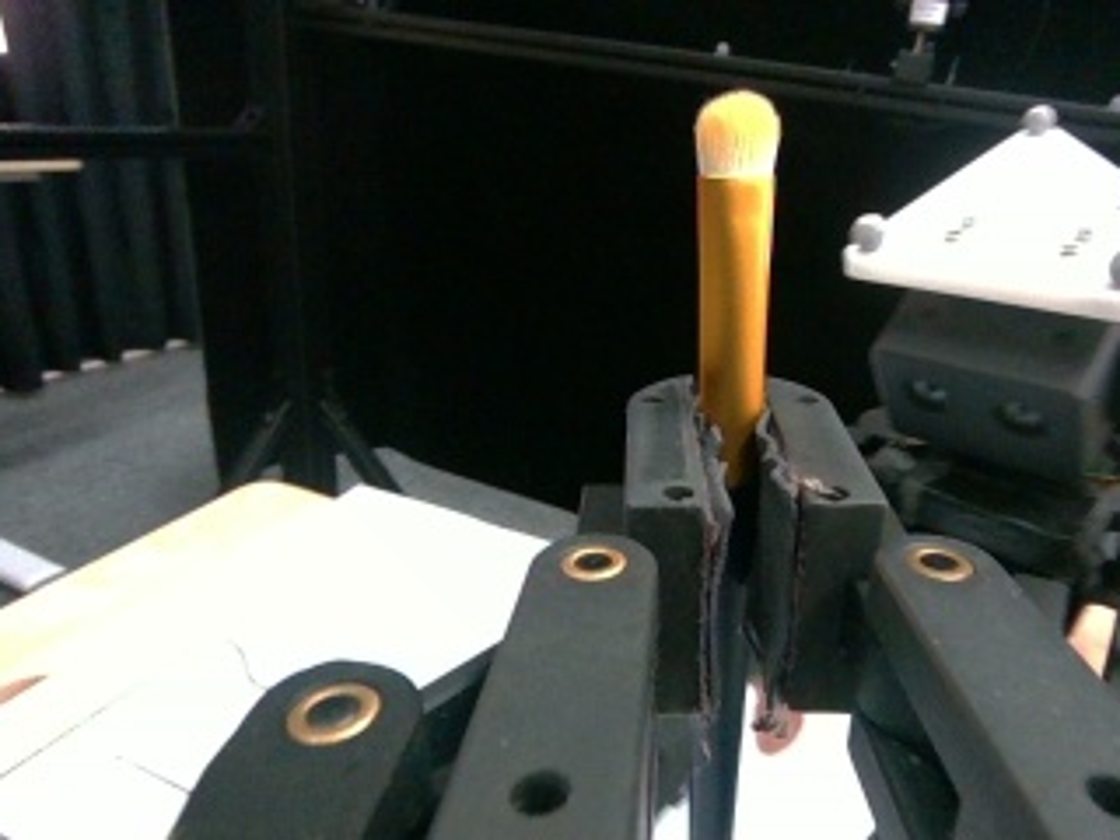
1. Estimate the physical length of the makeup brush at <736, 264> from the picture. In inches, please. Tell me briefly.
Around 1.9 inches, longest side.
